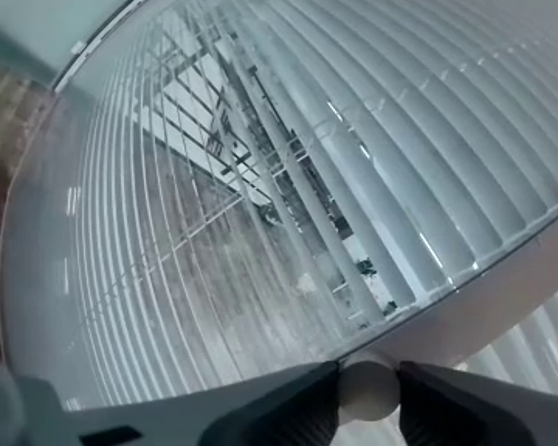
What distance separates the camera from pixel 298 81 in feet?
0.75

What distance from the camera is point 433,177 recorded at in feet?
0.47

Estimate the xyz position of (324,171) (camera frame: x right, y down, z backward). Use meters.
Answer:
(0.035, -0.042, -0.185)

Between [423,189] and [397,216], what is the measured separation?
0.03 metres

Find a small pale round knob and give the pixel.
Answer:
(368,391)

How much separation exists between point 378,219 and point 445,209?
0.05 metres

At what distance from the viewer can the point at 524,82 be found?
0.12m

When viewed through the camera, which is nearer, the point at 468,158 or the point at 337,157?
the point at 468,158

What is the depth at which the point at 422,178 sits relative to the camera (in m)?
0.15

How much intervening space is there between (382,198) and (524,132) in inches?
5.25

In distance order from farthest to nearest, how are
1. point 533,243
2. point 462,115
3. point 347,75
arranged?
1. point 347,75
2. point 462,115
3. point 533,243

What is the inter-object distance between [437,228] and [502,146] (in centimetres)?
8.9

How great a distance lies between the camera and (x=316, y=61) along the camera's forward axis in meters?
0.23

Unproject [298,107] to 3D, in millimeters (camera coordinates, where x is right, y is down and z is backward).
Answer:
(13, -109, -217)

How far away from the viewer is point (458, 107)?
0.474 ft

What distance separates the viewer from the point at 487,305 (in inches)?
3.26

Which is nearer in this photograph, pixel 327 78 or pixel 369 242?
pixel 369 242

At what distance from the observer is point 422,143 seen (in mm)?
153
